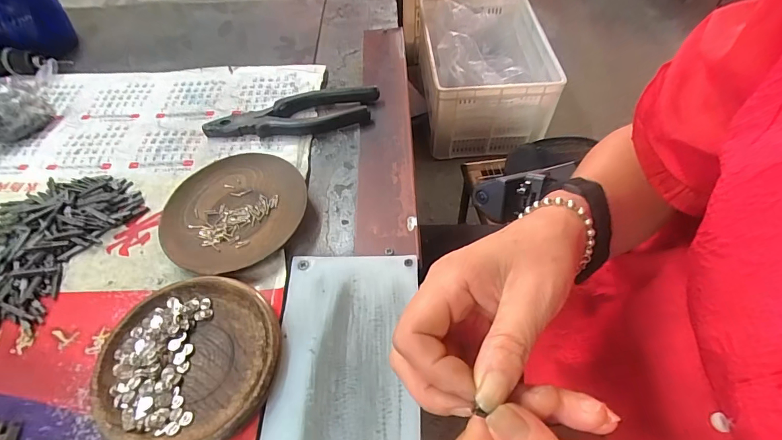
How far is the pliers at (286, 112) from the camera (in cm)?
39.5
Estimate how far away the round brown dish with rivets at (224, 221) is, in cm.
33.2
